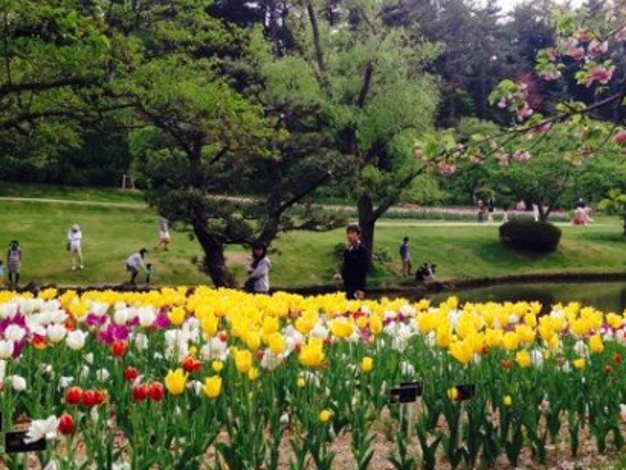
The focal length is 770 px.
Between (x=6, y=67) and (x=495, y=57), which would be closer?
(x=6, y=67)

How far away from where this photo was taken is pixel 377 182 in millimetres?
27076

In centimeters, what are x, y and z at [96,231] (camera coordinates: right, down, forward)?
(-814, -14, 2959)

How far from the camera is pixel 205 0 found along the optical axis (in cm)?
1958

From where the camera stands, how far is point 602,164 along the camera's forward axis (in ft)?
131

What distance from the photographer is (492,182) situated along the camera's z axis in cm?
4457

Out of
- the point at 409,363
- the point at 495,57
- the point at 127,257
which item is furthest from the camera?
the point at 495,57

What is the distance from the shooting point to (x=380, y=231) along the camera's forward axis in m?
35.6

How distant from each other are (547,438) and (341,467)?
1.81m

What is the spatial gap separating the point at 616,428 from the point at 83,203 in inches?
1285

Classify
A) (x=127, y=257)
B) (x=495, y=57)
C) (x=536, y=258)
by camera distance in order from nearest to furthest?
(x=127, y=257)
(x=536, y=258)
(x=495, y=57)

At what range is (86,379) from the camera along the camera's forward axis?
17.0ft

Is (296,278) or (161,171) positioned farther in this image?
(296,278)

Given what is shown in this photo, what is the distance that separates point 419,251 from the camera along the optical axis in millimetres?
32891

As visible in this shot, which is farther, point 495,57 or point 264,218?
point 495,57

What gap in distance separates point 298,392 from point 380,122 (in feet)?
77.1

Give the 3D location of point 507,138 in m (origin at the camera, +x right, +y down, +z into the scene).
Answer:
(1.29, -0.64, 5.07)

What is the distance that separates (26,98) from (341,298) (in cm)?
1177

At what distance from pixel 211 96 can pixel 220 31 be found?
22.9ft

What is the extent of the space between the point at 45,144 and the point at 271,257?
11.7 meters

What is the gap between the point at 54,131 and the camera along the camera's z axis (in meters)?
17.4

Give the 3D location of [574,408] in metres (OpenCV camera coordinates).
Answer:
(1.80, 1.19, 5.20)

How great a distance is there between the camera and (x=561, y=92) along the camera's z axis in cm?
6335
